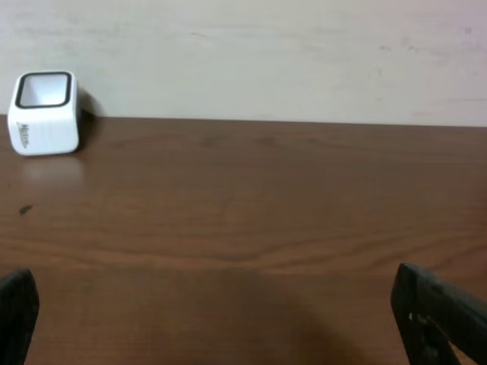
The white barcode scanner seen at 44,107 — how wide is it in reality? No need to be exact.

The physical width of the white barcode scanner seen at 44,107 comes out to 90 millimeters.

